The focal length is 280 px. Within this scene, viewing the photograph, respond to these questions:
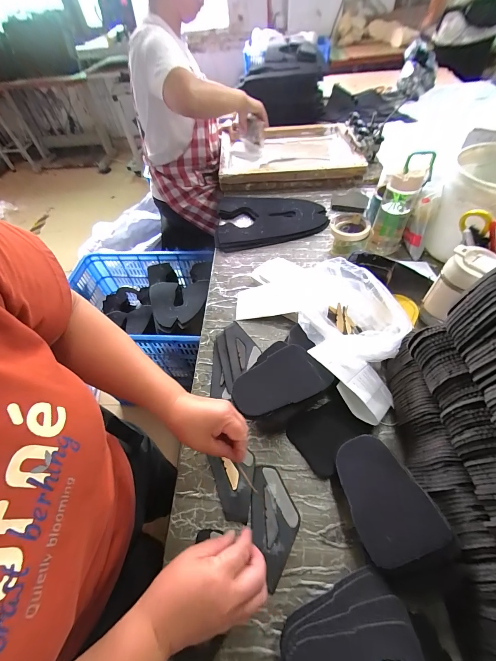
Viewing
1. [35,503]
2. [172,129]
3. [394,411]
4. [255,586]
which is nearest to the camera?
[35,503]

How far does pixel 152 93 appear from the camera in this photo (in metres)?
0.814

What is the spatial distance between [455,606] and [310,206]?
0.877 meters

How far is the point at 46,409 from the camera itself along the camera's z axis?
0.685 feet

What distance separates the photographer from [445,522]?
0.316m

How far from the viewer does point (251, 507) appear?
0.400 m

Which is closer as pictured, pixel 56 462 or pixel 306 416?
pixel 56 462

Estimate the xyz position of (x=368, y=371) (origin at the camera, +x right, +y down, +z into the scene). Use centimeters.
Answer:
(21.3, 7.3, 48.6)

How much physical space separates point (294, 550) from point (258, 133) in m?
1.137

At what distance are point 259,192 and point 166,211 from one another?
44.4 centimetres

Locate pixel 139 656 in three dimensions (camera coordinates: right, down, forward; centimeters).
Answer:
(-9.8, 29.5, 24.9)

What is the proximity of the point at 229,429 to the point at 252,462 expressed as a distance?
11.6cm

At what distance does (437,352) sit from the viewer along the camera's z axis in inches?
14.30

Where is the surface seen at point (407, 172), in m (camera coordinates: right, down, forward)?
(0.316, -0.313, 0.543)

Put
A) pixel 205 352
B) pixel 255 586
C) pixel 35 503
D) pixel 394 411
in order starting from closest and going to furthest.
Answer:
pixel 35 503, pixel 255 586, pixel 394 411, pixel 205 352

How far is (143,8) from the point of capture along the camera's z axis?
1.498 metres

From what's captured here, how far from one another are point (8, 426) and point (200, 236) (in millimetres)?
1114

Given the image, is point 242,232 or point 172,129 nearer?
point 242,232

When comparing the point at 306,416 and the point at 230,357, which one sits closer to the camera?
the point at 306,416

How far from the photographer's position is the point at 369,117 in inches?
46.70

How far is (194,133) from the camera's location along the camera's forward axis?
3.147ft

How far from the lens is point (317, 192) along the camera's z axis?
3.019 ft

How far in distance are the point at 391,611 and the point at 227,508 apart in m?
0.216
